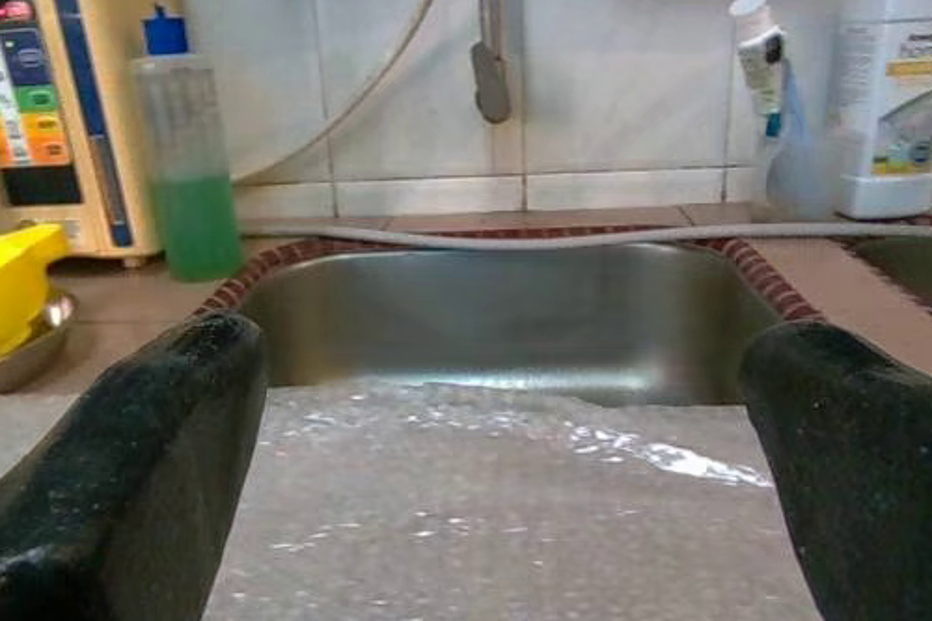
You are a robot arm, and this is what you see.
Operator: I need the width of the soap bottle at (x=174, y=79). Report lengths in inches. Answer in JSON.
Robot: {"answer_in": 2.0}
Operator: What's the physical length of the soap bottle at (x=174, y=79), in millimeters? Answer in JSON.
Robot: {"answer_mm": 203}
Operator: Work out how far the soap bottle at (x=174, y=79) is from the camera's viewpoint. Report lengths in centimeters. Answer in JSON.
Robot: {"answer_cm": 53.5}
